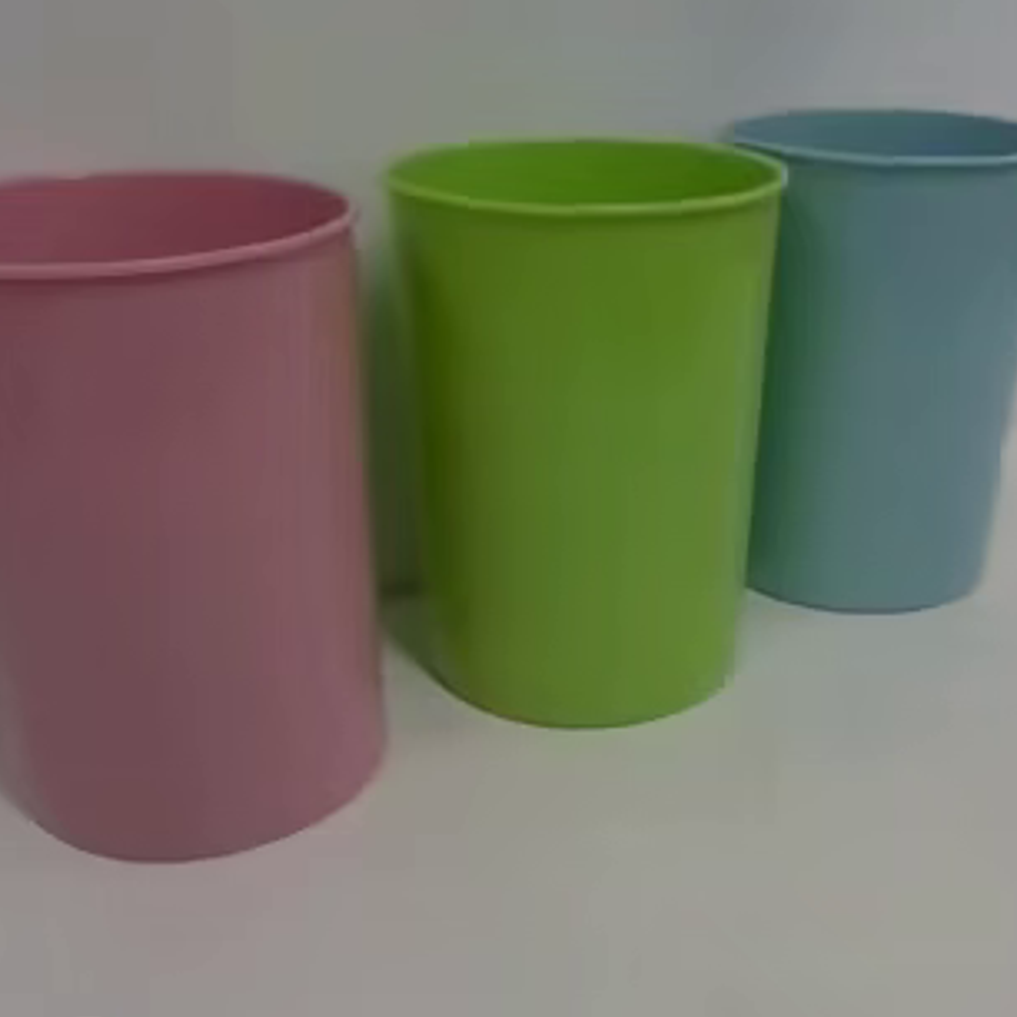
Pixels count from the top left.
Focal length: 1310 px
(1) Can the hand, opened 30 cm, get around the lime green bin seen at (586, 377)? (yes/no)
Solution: yes
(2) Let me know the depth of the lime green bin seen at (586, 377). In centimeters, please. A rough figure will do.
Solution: around 49 cm
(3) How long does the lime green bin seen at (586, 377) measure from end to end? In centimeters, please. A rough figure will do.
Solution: around 26 cm
